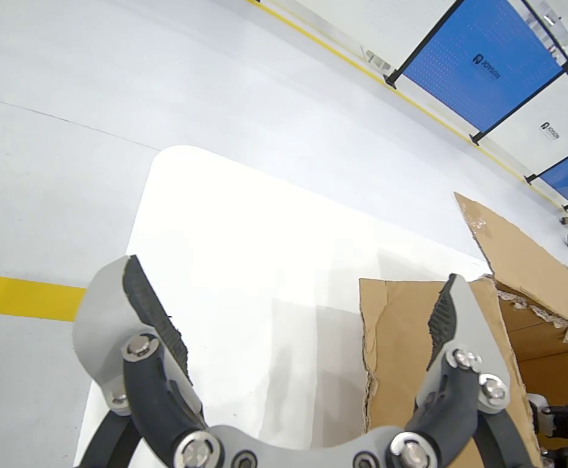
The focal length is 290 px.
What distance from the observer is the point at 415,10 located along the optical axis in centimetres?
236.4

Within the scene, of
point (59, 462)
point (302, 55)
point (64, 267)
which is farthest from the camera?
point (302, 55)

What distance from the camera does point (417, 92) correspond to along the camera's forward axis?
2.889m

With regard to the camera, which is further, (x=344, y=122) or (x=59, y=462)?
(x=344, y=122)

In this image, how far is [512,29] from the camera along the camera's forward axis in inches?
95.17

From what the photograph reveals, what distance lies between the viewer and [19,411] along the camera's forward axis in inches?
24.89

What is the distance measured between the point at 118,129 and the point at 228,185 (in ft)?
3.305

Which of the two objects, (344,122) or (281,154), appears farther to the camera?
(344,122)

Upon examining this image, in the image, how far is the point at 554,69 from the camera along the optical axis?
2613 mm

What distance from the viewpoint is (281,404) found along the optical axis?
0.258 m

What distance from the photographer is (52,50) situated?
118.0cm

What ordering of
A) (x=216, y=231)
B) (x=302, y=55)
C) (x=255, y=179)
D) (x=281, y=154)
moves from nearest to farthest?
(x=216, y=231) → (x=255, y=179) → (x=281, y=154) → (x=302, y=55)

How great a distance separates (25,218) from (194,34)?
1365 millimetres

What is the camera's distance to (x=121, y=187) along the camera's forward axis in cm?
103.0

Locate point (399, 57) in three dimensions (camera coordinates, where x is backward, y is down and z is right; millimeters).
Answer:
(-2667, -1607, 1051)

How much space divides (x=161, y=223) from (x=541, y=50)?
3.756 meters

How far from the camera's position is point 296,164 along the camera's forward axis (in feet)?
5.045

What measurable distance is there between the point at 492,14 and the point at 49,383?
11.899 feet

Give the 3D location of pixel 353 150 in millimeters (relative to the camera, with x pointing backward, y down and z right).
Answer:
(-1879, -532, 448)

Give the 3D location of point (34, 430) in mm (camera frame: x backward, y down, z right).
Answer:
(-627, 456, -590)

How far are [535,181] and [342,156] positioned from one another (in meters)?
3.511

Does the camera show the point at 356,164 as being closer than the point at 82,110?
No

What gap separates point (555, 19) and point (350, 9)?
71.65 inches
